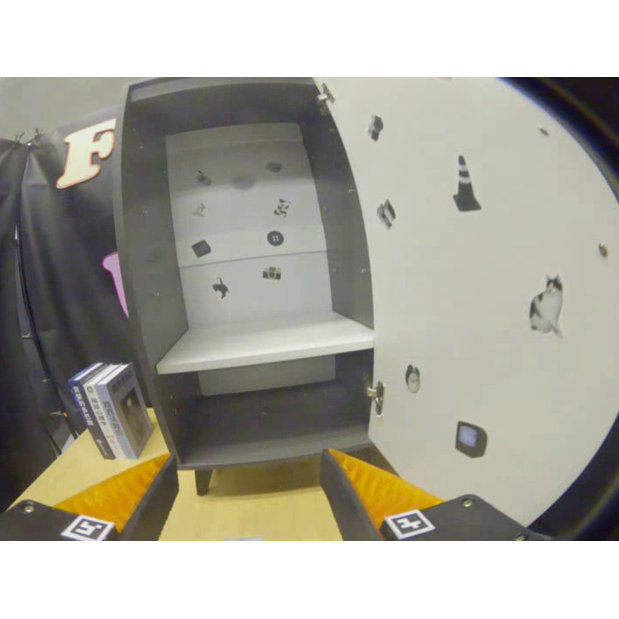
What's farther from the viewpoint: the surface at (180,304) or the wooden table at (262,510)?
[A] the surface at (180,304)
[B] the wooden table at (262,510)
A
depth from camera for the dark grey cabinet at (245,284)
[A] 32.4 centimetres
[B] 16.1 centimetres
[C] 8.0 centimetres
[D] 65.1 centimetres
D
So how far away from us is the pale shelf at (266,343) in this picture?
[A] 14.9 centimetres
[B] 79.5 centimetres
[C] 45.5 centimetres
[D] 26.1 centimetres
C
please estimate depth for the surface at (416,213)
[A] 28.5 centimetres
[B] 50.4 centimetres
A
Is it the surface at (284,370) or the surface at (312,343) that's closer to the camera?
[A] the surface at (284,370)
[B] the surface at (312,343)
B
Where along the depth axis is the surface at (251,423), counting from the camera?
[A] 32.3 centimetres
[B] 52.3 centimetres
B
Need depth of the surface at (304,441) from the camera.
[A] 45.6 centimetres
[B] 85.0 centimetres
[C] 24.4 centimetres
A
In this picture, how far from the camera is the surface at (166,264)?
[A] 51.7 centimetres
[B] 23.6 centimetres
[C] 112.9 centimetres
A
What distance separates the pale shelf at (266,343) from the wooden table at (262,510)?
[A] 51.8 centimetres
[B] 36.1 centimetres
B
